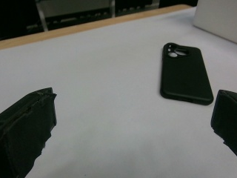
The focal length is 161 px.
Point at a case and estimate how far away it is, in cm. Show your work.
Pixel: (184, 74)
Opposite edges: (161, 72), (206, 75)
Size in the image = √((206 - 161)² + (75 - 72)²) = 45 px
Physical size ≈ 7.7 cm
Depth = focal length · physical size / size in the image = 161 · 7.7 / 45 = 27.5 cm
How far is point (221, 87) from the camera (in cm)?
26.3
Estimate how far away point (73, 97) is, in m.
0.241
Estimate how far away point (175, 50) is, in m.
0.331
